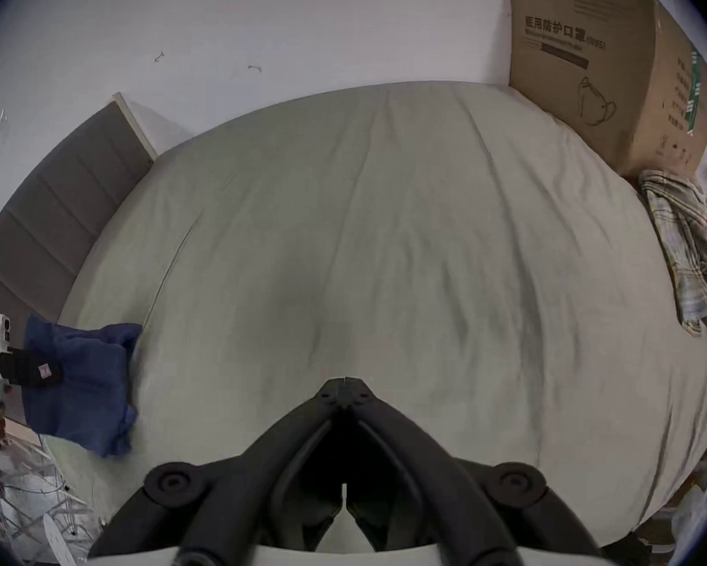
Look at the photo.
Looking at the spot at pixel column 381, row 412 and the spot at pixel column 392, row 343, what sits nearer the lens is the spot at pixel column 381, row 412.
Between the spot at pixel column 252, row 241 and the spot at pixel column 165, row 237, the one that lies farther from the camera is the spot at pixel column 165, row 237.
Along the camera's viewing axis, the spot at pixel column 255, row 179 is 413 mm out.
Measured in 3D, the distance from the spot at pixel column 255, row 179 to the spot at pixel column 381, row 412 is 456 mm.
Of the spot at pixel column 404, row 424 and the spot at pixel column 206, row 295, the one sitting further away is the spot at pixel column 206, row 295.
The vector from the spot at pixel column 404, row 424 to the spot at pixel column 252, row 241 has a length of 313 mm.
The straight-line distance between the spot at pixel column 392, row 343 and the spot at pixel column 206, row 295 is 236 mm.
